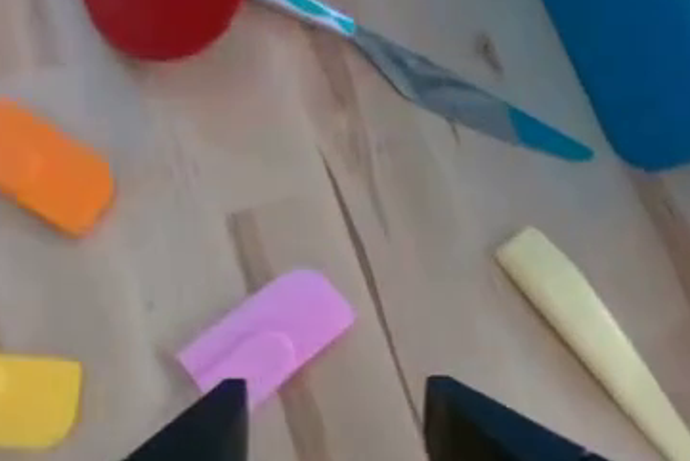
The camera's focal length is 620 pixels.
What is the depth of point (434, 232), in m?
0.240
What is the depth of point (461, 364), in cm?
22.8
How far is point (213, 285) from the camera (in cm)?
22.8
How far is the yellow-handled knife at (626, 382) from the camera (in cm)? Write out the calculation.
Physical span: about 1.7 cm
Edges: (610, 396), (647, 366)
Apparent span = sqrt((647 - 610)^2 + (396 - 366)^2) = 48 px
Depth = focal length * physical span / apparent span = 620 * 1.7 / 48 = 22.0 cm
